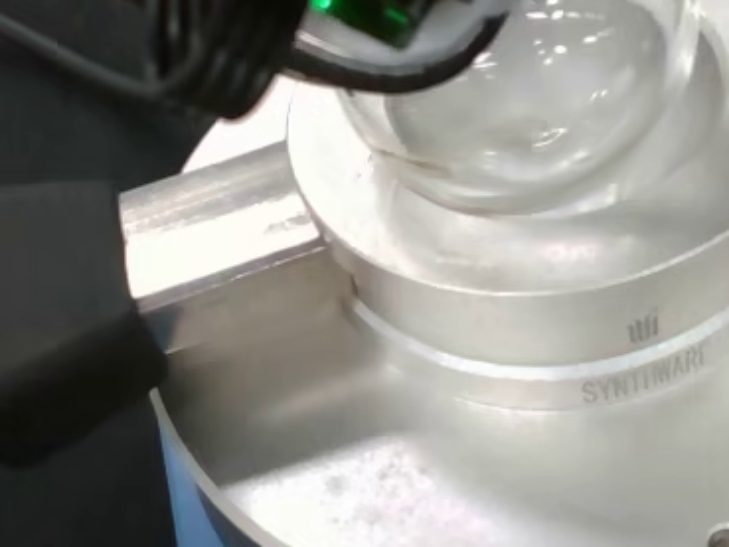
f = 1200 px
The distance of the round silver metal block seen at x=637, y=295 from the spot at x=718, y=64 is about 37 millimeters.
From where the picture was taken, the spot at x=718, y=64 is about 171 millimeters away.
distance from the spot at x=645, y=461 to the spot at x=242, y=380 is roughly 63 millimeters
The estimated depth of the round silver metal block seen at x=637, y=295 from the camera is 159 millimeters.
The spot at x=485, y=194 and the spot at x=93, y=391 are 63 millimeters apart.
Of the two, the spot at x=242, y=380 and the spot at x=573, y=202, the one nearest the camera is the spot at x=573, y=202.
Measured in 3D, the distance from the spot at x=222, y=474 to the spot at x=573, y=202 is 66 millimeters.
